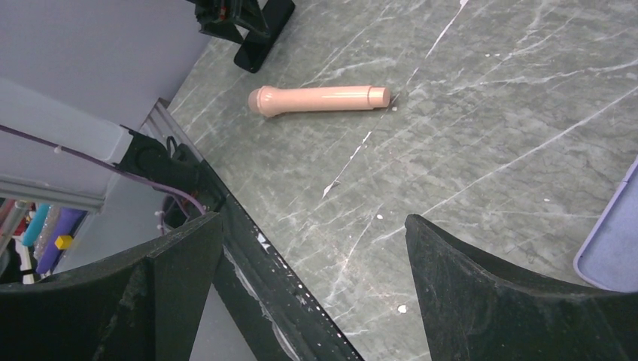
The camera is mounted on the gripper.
Along the gripper's pointing direction, the pink microphone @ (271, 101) lies ahead of the fingertips by 0.331 meters.
Measured against the claw, the pink microphone lies left.
